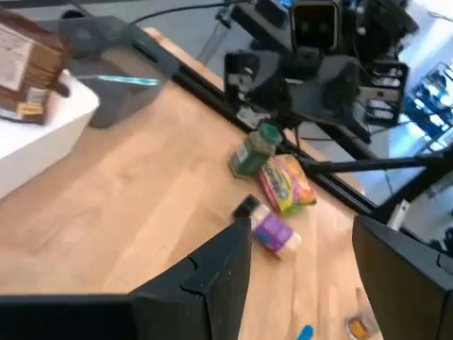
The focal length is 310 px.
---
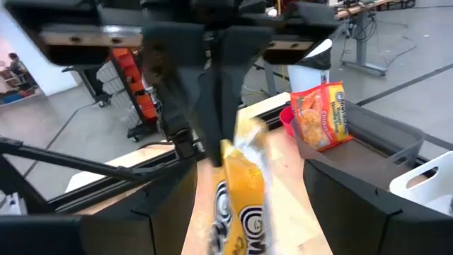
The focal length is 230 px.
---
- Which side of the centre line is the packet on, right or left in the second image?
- Right.
